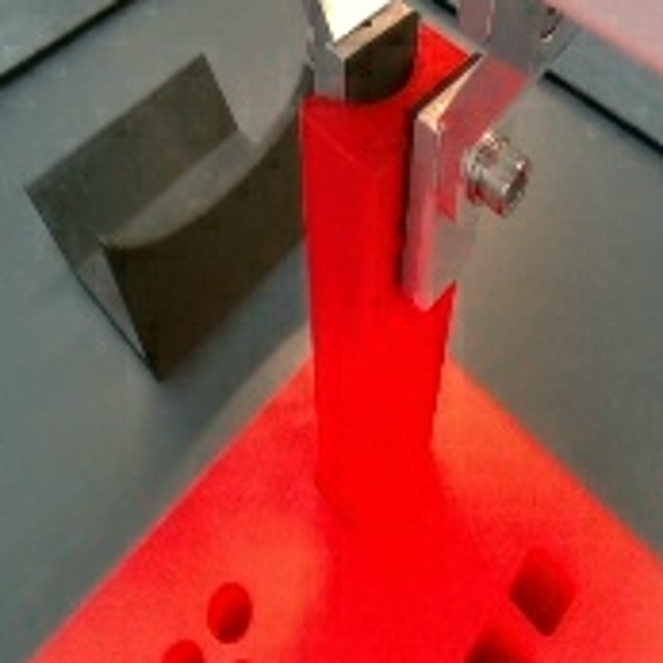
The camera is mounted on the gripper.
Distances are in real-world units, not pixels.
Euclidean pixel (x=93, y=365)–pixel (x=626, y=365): 27.0 centimetres
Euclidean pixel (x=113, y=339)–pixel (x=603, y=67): 31.9 centimetres
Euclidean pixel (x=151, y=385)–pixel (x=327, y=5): 21.3 centimetres
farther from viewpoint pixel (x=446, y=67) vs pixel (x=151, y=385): pixel (x=151, y=385)
